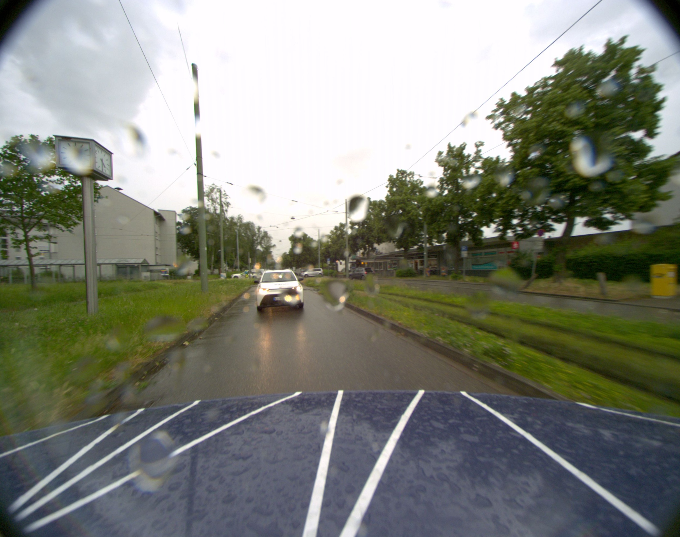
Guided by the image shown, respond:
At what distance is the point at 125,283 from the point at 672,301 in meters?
33.5

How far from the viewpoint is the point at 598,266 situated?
50.1ft

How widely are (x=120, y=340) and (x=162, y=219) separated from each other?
50.9m

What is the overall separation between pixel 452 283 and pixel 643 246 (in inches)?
415

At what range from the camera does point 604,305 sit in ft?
30.3

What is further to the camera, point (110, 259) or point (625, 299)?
point (110, 259)

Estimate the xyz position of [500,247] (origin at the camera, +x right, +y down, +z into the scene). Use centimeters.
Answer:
(1545, -228, 2322)

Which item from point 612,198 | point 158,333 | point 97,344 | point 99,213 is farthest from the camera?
point 99,213

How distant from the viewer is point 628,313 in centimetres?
754

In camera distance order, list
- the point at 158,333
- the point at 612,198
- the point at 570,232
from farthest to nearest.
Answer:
the point at 570,232 → the point at 612,198 → the point at 158,333

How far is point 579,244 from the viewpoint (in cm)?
2062

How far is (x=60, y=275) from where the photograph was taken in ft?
96.2

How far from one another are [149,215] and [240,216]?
27.5 metres

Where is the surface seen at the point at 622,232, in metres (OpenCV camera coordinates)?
(19.92, -2.72, 16.90)

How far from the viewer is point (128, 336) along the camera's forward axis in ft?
17.0

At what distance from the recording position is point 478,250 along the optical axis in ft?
84.4

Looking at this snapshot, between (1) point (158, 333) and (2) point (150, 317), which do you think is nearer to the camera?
(1) point (158, 333)

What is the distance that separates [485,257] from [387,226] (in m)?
10.7

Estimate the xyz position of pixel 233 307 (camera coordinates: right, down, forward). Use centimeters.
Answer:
(-517, 174, 1143)

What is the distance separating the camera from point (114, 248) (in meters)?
37.0

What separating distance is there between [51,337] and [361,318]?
691cm

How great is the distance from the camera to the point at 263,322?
24.7 ft

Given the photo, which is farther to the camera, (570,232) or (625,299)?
(570,232)
